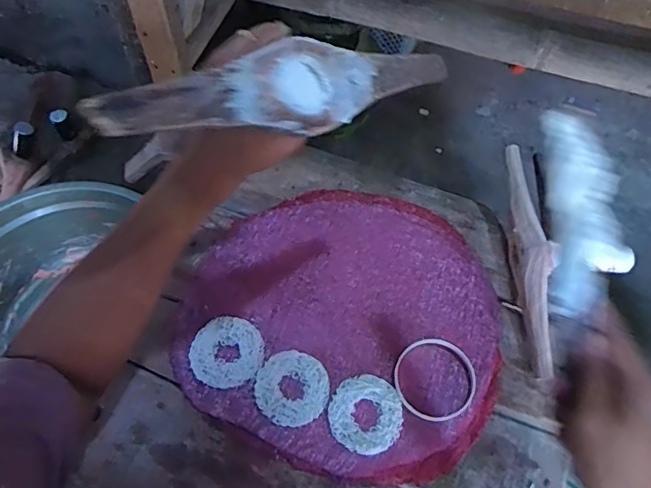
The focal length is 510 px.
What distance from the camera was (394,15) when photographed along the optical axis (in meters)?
0.863

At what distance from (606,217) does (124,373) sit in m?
0.495

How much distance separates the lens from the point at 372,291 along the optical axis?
2.058ft

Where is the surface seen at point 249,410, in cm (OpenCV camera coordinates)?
(-8.3, 18.0, 55.0)

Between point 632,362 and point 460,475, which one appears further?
point 460,475

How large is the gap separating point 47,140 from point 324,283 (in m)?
0.777

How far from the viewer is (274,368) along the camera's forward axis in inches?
22.52

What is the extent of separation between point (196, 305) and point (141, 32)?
17.06 inches

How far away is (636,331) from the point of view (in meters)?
0.999

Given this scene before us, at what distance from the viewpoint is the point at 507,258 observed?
0.660m

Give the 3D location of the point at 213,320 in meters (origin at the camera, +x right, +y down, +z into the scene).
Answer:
(-0.131, 0.089, 0.594)

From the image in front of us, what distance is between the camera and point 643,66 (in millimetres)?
828

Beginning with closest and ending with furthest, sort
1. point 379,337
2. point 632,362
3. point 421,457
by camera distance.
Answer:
point 632,362, point 421,457, point 379,337

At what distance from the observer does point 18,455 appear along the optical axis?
0.299 m

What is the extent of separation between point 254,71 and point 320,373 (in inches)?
14.07

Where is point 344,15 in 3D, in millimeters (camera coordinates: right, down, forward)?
(33, -397, 884)

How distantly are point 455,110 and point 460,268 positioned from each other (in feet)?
2.410

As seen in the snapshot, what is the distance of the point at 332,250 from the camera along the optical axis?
0.651 metres

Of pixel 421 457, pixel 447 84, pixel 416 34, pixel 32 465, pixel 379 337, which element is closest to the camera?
pixel 32 465

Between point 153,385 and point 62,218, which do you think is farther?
point 62,218

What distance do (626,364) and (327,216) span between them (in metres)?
0.404

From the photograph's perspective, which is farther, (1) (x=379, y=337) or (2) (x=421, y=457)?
(1) (x=379, y=337)

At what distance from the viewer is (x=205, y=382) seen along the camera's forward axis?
0.558 metres
